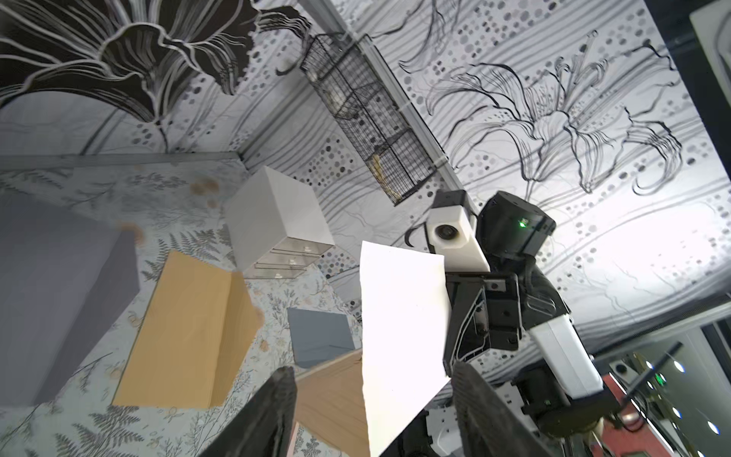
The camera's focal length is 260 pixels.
[INFO] farther of pixel x=169, y=429 and pixel x=417, y=374: pixel x=169, y=429
[INFO] pixel x=578, y=421 depth value: 0.41 meters
[INFO] depth separation pixel x=162, y=294 to pixel x=444, y=16: 0.21 meters
[INFO] closer: pixel x=424, y=315 or pixel x=72, y=137: pixel x=424, y=315
